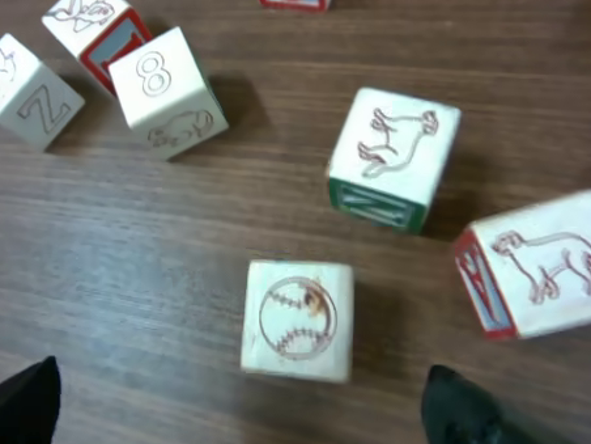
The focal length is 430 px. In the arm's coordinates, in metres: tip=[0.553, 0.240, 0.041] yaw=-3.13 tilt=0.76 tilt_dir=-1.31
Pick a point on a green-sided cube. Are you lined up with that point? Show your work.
Green-sided cube: at (391, 152)
Spot straight below the gripper: (256, 383)
Gap right in the picture ≈ 0.040 m
Gap up in the picture ≈ 0.063 m
Picture right, in the arm's axes = (cos(yaw), sin(yaw)) = (cos(-3.13), sin(-3.13)) = (-1.000, -0.012)
Picture up, in the arm's axes = (-sin(yaw), cos(yaw)) = (0.012, -1.000)
Move = gap right · picture right + gap up · picture up = 0.040 · (-1.000, -0.012) + 0.063 · (0.012, -1.000) = (-0.039, -0.063) m
New position = tip + move = (0.553, 0.240) + (-0.039, -0.063) = (0.514, 0.177) m
Distance to move = √((-0.039)² + (-0.063)²) = 0.074 m
Lined up (within 0.02 m)? 0.074 ≥ 0.02, so no
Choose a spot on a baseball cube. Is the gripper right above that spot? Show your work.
Baseball cube: at (300, 321)
Spot straight below the gripper: (256, 383)
Gap right in the picture ≈ 0.012 m
Gap up in the picture ≈ 0.017 m
Picture right, in the arm's axes = (cos(yaw), sin(yaw)) = (cos(-3.13), sin(-3.13)) = (-1.000, -0.012)
Picture up, in the arm's axes = (-sin(yaw), cos(yaw)) = (0.012, -1.000)
Move = gap right · picture right + gap up · picture up = 0.012 · (-1.000, -0.012) + 0.017 · (0.012, -1.000) = (-0.012, -0.017) m
New position = tip + move = (0.553, 0.240) + (-0.012, -0.017) = (0.541, 0.223) m
Distance to move = √((-0.012)² + (-0.017)²) = 0.021 m
Lined up (within 0.02 m)? 0.021 ≥ 0.02, so no
